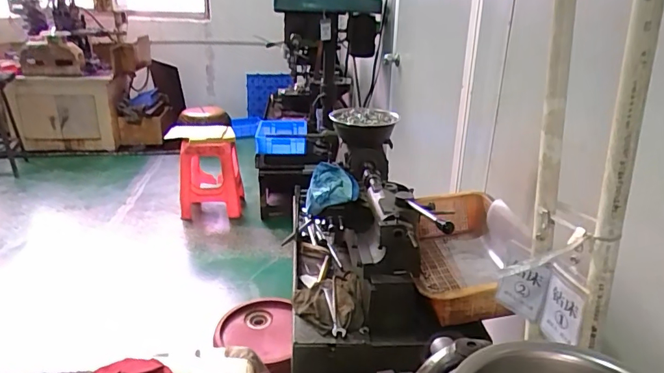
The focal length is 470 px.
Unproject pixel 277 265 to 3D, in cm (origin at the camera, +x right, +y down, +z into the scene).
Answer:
(-29.0, 41.7, 247.6)

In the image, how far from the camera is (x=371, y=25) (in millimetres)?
2657

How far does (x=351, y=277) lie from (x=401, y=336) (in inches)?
6.90

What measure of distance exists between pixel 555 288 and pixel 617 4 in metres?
0.487

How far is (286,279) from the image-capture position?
95.11 inches

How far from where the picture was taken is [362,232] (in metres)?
1.051

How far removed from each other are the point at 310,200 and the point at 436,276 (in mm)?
352

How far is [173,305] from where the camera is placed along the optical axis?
2.633 m

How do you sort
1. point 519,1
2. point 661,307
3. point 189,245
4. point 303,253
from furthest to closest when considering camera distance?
point 189,245, point 519,1, point 303,253, point 661,307

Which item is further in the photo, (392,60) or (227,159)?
(227,159)

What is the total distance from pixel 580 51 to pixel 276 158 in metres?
2.267

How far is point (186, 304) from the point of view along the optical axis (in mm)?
2600

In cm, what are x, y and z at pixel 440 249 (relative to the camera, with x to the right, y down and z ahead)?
(27.7, 16.2, 120.2)

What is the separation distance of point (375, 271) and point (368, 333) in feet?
0.384

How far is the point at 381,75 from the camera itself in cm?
281.4

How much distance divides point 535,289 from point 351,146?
66.5cm

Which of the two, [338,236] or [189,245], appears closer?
[338,236]

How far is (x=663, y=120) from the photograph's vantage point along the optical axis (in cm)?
63.0

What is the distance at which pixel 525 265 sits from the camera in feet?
1.752

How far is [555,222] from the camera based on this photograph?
1.910 ft

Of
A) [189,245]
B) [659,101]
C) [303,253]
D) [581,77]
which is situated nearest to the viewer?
[659,101]

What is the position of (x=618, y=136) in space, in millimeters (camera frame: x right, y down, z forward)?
(284, -50, 463)

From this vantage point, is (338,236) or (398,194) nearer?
(398,194)
